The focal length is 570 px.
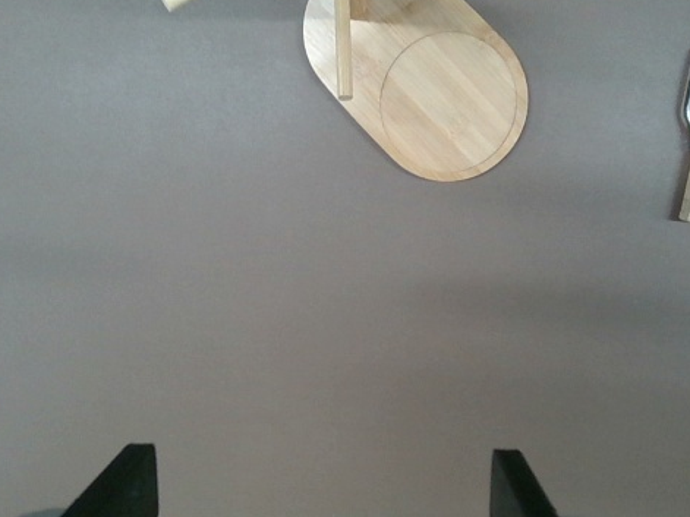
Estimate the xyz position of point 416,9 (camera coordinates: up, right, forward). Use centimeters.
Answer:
(21.4, 6.2, 48.8)

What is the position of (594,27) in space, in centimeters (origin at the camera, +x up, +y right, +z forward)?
(20.1, 21.7, 48.7)

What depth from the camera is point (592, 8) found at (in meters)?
0.484

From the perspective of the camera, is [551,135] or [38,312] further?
[38,312]

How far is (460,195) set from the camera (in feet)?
1.728

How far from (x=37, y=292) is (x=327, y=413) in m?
0.317

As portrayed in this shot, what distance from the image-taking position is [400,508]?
23.70 inches

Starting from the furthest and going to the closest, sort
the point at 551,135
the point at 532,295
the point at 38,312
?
the point at 38,312, the point at 532,295, the point at 551,135

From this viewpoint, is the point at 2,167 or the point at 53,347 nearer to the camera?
the point at 2,167

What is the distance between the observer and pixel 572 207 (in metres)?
0.521

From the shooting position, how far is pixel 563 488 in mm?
583

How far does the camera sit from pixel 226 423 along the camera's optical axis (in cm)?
59.4

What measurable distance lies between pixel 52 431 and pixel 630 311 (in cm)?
60.9

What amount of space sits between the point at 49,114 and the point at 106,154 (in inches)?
2.48

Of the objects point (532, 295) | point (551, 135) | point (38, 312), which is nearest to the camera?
point (551, 135)

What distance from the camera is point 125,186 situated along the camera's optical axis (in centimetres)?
54.7

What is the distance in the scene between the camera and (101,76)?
0.526 m

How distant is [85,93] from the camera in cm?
53.0

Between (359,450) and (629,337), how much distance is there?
0.963ft

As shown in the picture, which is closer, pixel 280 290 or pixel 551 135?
pixel 551 135

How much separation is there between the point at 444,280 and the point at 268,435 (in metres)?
0.245

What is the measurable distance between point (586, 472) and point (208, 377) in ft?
1.324

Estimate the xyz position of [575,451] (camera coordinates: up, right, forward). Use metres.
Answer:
(-0.199, 0.237, 0.574)
